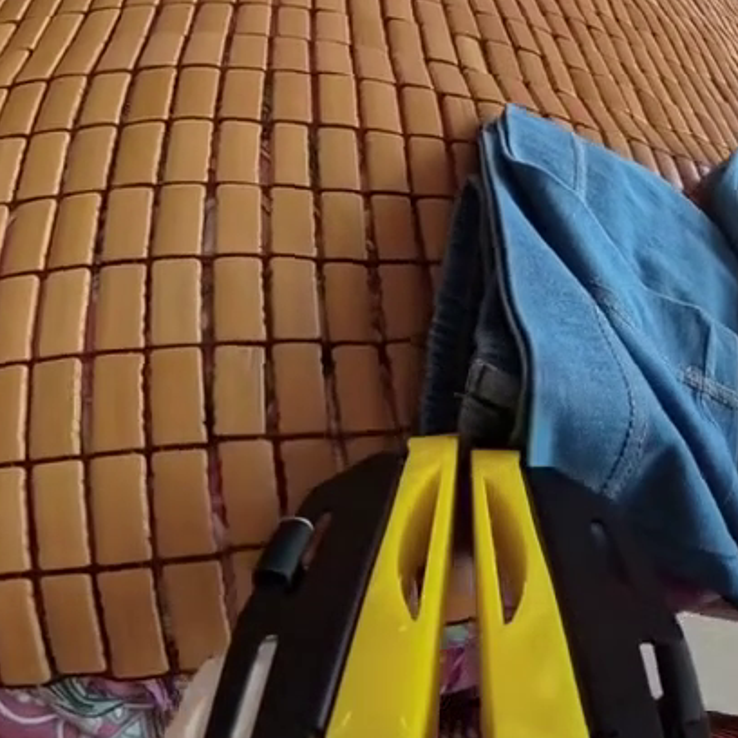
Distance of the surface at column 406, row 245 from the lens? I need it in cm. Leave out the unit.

25.4

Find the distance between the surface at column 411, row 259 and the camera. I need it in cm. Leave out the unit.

25.2

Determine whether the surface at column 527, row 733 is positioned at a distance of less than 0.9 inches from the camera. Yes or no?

No.

